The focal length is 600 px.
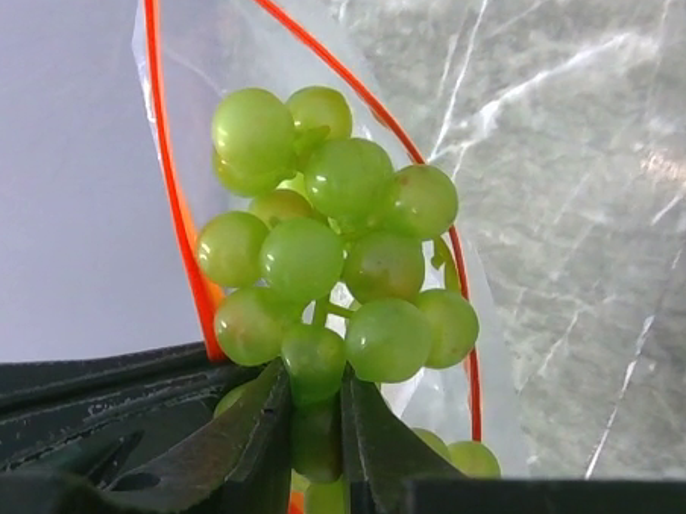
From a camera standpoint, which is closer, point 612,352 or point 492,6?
point 612,352

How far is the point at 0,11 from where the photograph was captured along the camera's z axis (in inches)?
21.07

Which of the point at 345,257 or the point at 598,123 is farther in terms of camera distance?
the point at 598,123

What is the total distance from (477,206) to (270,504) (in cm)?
25.0

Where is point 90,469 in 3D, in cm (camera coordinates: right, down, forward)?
(-5.9, 5.0, 13.6)

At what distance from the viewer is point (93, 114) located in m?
0.608

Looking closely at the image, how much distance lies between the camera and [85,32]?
57.5 centimetres

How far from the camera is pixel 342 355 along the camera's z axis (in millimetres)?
128

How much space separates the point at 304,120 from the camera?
13.5 cm

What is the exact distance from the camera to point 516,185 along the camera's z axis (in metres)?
0.290

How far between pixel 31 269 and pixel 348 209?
614 millimetres

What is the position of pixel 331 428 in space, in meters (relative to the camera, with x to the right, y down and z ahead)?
(-0.002, 0.037, 0.127)

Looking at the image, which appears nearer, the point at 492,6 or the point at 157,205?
the point at 492,6

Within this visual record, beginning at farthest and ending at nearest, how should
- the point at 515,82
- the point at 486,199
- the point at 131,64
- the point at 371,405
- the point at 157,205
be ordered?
the point at 157,205 > the point at 131,64 > the point at 486,199 > the point at 515,82 > the point at 371,405

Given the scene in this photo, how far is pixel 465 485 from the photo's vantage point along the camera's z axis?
0.033m

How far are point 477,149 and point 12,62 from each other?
464mm

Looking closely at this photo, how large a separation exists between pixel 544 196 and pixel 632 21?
8.0cm

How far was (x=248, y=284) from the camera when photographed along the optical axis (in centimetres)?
13.9

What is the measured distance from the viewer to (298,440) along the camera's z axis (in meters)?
0.128

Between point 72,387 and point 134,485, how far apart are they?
0.253 ft

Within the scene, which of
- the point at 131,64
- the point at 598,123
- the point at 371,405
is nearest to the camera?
the point at 371,405

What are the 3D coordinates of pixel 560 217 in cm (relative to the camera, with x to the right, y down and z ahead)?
(9.8, -1.7, 26.9)

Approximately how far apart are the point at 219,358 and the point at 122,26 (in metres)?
0.538
